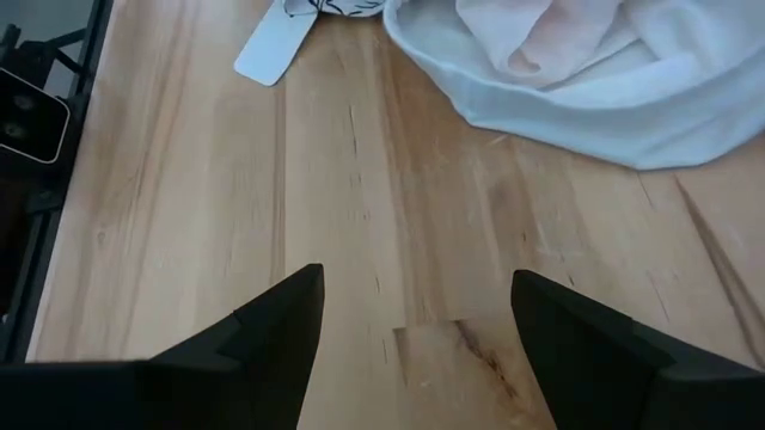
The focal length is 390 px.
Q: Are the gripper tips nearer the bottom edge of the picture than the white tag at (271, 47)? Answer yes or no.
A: yes
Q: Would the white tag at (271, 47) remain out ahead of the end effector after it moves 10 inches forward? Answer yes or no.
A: no
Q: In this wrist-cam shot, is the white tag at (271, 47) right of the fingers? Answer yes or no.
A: no
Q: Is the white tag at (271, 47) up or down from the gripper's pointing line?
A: up
